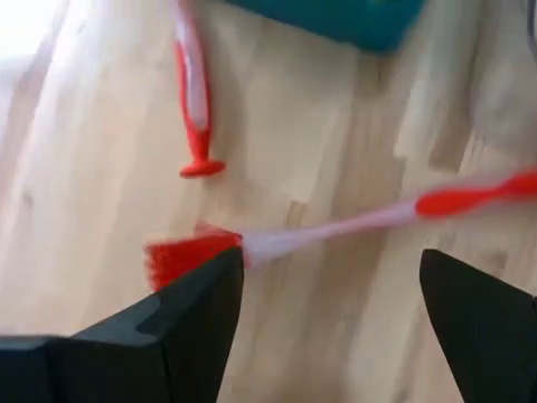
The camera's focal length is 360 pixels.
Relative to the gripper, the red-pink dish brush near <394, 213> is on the right.
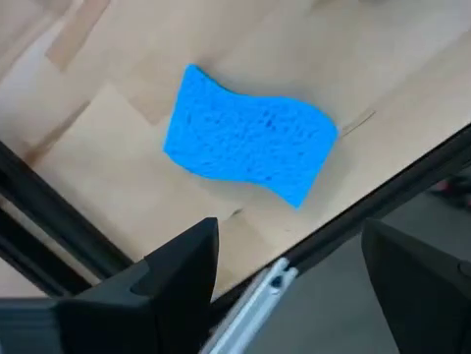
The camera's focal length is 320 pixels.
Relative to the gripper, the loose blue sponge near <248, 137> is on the left.
